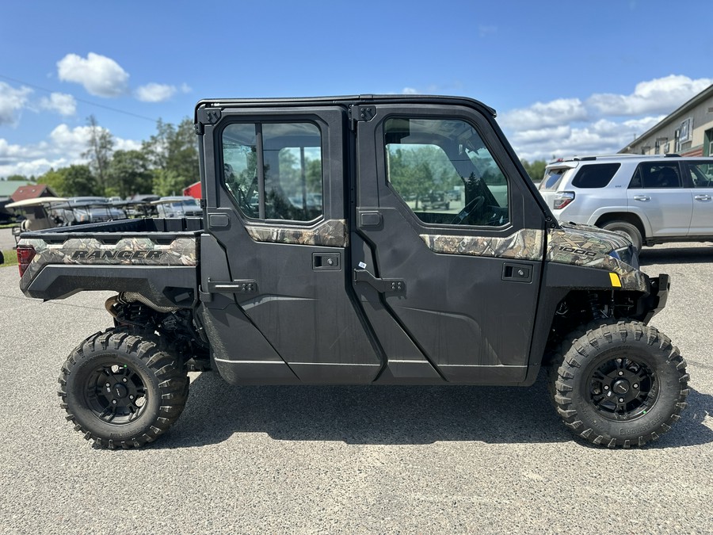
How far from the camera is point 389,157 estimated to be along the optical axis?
3.08 m

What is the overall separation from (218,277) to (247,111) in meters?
1.06

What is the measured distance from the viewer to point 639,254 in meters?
10.1

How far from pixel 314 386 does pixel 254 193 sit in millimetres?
1957

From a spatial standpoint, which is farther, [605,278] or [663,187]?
[663,187]

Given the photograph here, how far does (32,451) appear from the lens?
11.2 ft

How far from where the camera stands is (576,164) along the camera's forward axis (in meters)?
9.11

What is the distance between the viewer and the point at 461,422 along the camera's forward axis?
3.66 meters

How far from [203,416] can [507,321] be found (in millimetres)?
2426

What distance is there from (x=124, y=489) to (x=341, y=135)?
2.51 m

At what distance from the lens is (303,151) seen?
10.1 ft

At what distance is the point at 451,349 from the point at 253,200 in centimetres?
160

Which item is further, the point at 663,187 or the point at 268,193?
the point at 663,187

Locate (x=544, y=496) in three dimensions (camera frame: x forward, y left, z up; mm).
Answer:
(2789, -1067, -1298)

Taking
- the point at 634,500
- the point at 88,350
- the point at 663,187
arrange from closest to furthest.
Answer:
the point at 634,500 → the point at 88,350 → the point at 663,187

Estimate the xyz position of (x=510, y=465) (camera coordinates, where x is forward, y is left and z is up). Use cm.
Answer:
(309, -97, -124)

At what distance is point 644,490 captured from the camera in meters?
2.82

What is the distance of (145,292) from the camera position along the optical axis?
332cm

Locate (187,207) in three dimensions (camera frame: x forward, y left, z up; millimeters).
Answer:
(25344, 8713, 3101)

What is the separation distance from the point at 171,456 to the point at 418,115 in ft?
9.05

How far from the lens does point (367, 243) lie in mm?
3104

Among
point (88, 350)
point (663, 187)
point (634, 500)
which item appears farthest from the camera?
point (663, 187)

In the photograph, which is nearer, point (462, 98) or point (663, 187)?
point (462, 98)
